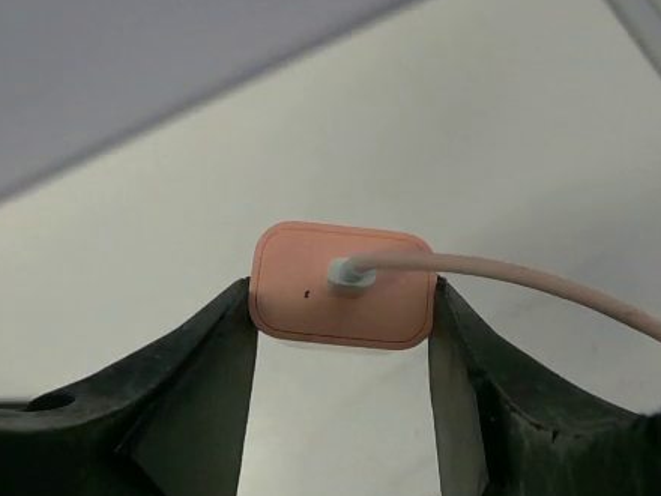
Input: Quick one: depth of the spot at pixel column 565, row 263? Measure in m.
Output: 0.374 metres
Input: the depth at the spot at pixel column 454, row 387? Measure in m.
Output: 0.099 metres
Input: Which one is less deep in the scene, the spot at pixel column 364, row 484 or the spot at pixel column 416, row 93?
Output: the spot at pixel column 364, row 484
